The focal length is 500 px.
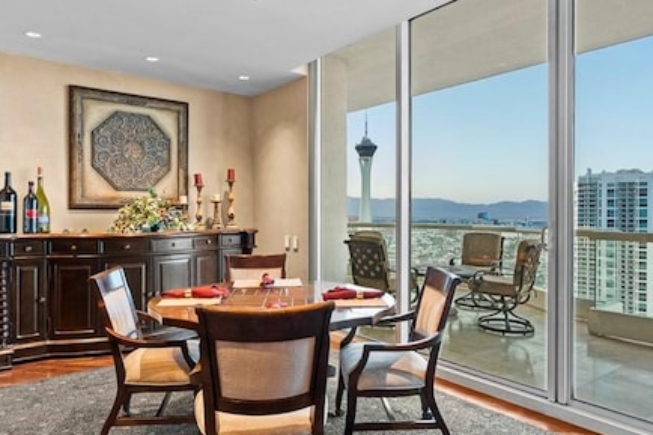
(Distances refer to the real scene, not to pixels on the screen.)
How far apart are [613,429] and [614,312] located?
2.13 feet

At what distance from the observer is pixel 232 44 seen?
4224mm

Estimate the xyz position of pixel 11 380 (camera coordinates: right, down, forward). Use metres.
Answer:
(-2.35, 1.21, 3.58)

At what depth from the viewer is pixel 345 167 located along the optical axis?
500 centimetres

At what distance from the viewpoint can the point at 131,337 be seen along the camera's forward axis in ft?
8.39

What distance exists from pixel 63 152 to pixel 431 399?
4002mm

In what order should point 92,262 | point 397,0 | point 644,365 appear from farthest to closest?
1. point 92,262
2. point 397,0
3. point 644,365

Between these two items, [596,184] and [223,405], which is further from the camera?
[596,184]

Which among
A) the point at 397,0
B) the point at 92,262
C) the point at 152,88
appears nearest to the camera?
the point at 397,0

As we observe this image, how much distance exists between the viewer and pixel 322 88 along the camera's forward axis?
16.7 feet

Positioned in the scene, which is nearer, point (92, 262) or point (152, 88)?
point (92, 262)

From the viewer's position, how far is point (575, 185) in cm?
303

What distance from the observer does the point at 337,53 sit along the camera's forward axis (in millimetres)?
4939

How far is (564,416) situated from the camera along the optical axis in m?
2.95

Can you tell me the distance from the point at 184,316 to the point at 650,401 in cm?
259

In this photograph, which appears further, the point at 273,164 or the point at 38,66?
the point at 273,164

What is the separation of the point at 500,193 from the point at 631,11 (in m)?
1.29

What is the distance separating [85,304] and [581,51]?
4.15 metres

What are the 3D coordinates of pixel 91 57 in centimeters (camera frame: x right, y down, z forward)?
(-213, -144, 449)

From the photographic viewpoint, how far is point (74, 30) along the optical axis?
3.85m

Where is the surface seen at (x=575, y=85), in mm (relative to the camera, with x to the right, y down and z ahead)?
(1466, -779, 3044)

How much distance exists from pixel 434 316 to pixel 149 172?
3.60 metres

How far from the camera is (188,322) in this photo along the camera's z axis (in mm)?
2100
